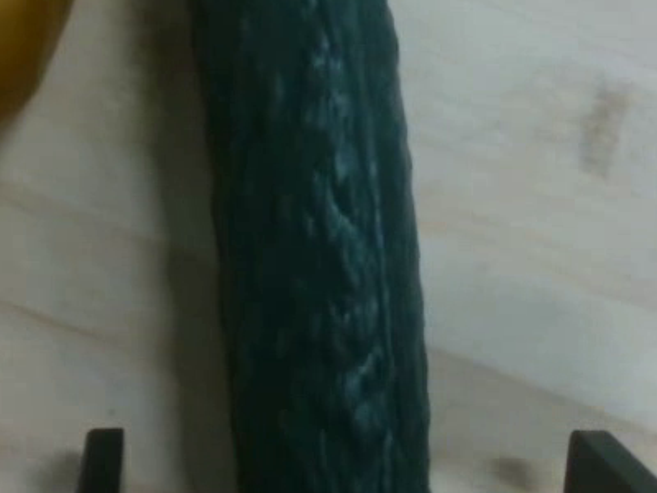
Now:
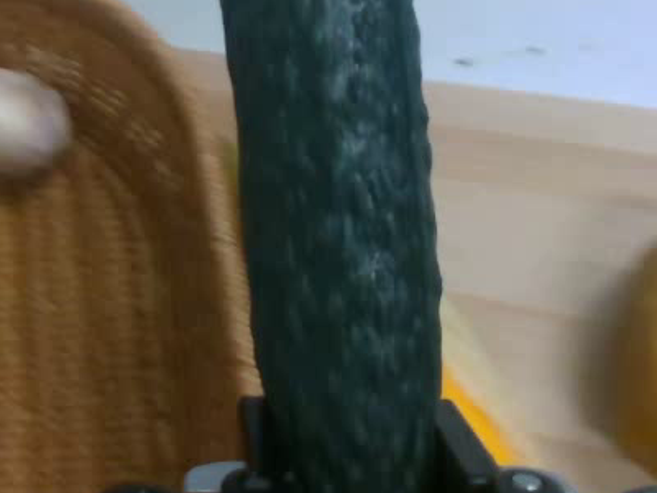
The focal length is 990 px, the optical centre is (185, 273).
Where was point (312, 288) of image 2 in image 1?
moved
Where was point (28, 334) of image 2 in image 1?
out of view
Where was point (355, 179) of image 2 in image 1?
moved
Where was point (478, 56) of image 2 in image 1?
out of view
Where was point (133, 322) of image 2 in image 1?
out of view
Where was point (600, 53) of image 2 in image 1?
out of view
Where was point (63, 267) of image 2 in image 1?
out of view
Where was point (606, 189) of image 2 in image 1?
out of view
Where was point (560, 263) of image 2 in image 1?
out of view
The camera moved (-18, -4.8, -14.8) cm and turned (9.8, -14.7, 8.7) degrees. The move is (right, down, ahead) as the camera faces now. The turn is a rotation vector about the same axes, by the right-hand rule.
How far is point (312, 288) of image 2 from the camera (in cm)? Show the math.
Same point in image 1: it moved, so can't triangulate
Depth ≈ 14.2 cm
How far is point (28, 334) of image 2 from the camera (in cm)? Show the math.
Same point in image 1: out of view, so can't triangulate
Depth ≈ 43.1 cm
